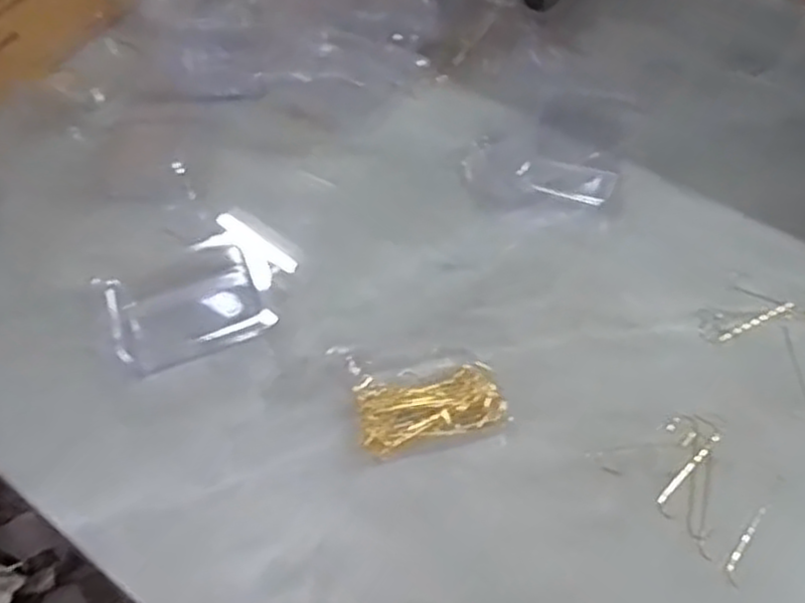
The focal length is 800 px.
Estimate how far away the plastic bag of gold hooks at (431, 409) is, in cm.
40.7
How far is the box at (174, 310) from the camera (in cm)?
45.6
